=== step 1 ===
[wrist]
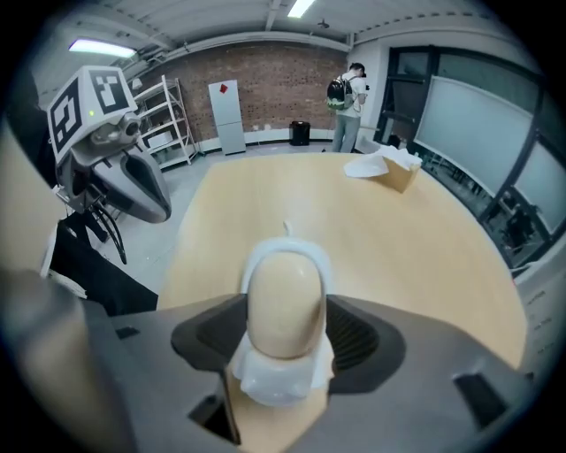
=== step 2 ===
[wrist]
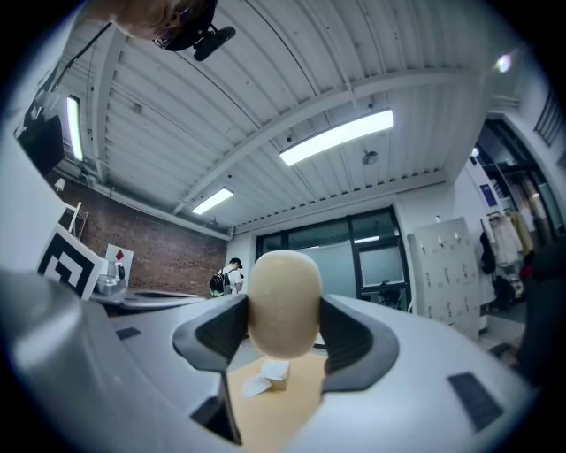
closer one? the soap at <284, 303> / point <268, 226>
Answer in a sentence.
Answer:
Of point <268, 226> and the soap at <284, 303>, the one nearer the lens is the soap at <284, 303>.
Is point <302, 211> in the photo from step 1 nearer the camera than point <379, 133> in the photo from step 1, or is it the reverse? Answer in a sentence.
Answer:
Out of point <302, 211> in the photo from step 1 and point <379, 133> in the photo from step 1, closest to the camera is point <302, 211> in the photo from step 1.
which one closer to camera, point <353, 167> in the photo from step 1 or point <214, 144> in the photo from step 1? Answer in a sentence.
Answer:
When point <353, 167> in the photo from step 1 and point <214, 144> in the photo from step 1 are compared by distance to the camera, the closer is point <353, 167> in the photo from step 1.
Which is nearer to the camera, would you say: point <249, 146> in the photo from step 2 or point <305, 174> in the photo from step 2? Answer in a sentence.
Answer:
Out of point <249, 146> in the photo from step 2 and point <305, 174> in the photo from step 2, closest to the camera is point <249, 146> in the photo from step 2.
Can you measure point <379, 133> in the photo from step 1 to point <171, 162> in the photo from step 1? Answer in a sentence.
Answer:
The real-world distance between point <379, 133> in the photo from step 1 and point <171, 162> in the photo from step 1 is approximately 4.68 m.
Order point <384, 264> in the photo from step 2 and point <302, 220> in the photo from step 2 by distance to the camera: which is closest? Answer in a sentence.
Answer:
In the depth comparison of point <384, 264> in the photo from step 2 and point <302, 220> in the photo from step 2, the closer one is point <384, 264> in the photo from step 2.
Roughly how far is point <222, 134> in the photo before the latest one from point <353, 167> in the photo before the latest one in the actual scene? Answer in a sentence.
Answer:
The straight-line distance between point <222, 134> in the photo before the latest one and point <353, 167> in the photo before the latest one is 2.87 m.
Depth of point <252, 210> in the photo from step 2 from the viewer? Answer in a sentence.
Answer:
The depth at point <252, 210> in the photo from step 2 is 3.12 m.
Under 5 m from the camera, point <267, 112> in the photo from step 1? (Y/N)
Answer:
Y
